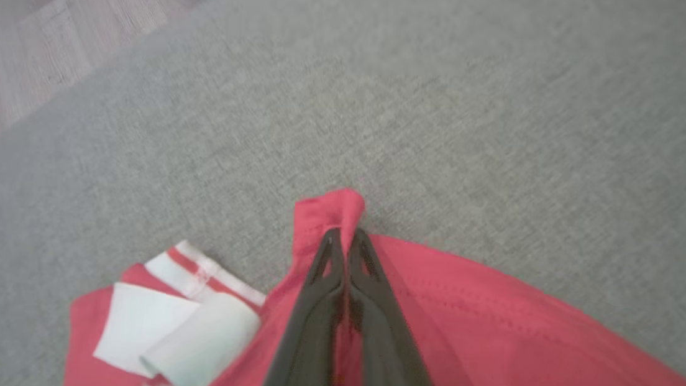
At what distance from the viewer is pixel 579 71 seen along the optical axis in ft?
0.402

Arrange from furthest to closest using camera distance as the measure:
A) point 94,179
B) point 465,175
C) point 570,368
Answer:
1. point 94,179
2. point 465,175
3. point 570,368

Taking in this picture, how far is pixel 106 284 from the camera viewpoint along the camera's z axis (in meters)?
0.120

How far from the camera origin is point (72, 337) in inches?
4.29

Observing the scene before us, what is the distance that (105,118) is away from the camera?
0.152 metres

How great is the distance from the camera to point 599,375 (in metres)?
0.080

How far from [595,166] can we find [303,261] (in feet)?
0.370

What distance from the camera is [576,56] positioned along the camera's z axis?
125 mm

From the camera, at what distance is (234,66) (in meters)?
0.149

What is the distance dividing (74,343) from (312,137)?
122mm

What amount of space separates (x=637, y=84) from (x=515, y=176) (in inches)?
2.59

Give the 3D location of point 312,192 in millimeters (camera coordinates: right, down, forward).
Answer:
(-12, 0, 120)

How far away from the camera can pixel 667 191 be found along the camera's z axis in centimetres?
10.5

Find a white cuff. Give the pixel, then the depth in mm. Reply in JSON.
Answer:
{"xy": [178, 333], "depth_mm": 95}

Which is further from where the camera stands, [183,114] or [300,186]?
[183,114]

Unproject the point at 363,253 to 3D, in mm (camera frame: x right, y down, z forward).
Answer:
(7, 19, 94)

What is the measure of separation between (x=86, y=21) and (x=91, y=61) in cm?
11.7

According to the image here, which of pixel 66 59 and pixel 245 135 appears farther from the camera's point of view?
pixel 66 59
